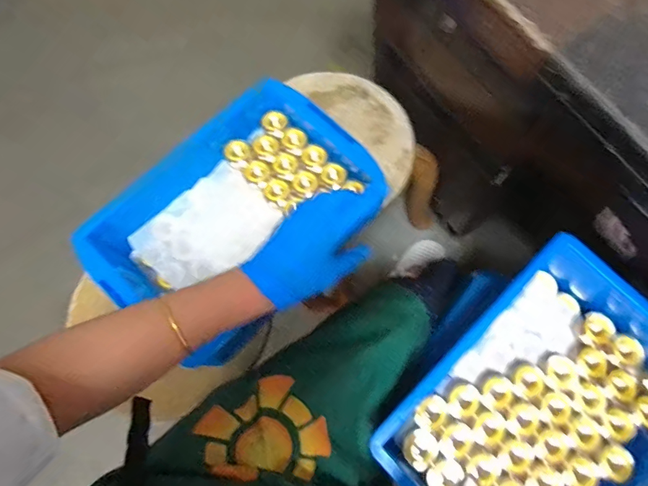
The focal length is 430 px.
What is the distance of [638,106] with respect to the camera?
0.321 meters

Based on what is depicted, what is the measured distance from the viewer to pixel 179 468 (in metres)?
0.428

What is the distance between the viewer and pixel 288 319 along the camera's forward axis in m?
0.702

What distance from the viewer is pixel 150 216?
0.646 metres

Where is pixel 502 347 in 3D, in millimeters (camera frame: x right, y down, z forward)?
(237, 139, 547)

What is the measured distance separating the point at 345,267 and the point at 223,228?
0.880 feet

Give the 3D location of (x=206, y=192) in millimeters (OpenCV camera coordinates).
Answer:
(-169, -74, 662)

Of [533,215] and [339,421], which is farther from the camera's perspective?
[533,215]

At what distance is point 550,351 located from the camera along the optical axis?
530mm

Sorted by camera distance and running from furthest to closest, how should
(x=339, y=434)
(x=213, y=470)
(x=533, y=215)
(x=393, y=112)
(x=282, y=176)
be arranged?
(x=533, y=215), (x=393, y=112), (x=282, y=176), (x=339, y=434), (x=213, y=470)

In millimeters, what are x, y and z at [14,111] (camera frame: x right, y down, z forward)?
(-844, -362, 1315)

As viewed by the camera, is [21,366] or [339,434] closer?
[21,366]

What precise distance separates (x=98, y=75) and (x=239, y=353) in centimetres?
108.3

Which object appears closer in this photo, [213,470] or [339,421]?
[213,470]

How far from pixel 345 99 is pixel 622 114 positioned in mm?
473

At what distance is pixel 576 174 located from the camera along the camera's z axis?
2.625 feet

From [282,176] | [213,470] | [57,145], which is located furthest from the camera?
[57,145]

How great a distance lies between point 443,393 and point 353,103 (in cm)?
48.0

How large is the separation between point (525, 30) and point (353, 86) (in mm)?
410

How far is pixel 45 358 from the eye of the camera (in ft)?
1.156

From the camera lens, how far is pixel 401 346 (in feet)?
1.752

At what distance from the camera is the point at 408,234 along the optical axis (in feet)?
3.344

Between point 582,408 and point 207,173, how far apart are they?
1.984 feet
